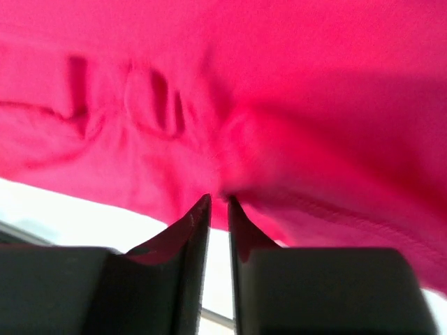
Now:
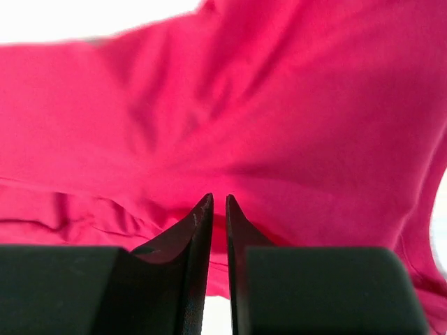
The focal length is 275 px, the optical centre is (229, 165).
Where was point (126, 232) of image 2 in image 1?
[164, 128]
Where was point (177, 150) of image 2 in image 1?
out of view
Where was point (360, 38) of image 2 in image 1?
out of view
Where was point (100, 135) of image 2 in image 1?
out of view
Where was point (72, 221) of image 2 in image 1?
[92, 109]
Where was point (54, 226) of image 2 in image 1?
[67, 114]
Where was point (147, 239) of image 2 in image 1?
[194, 142]
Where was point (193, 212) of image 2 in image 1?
on the gripper
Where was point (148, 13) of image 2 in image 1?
out of view
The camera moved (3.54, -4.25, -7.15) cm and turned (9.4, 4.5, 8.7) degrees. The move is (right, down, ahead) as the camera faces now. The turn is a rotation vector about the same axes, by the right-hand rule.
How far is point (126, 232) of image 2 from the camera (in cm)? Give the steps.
In image 1: (164, 128)
Lens distortion: small
With the camera's turn undone = (164, 128) rotated by (-9.4, -4.5, -8.7) degrees = (140, 185)
Parallax in y = 185 - 232 = -47 px
Pixels from centre = 185 - 165 = 20 px
Depth = (focal length · move down - pixels from centre · move ahead) / parallax = (275 · (-4.25) - 20 · (-7.15)) / (-47) = (-1168.75 - (-143)) / (-47) = -1025.75 / (-47) = 21.8 cm
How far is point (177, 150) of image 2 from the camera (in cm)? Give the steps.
In image 1: out of view, so can't triangulate
Depth by eye ≈ 15.4 cm
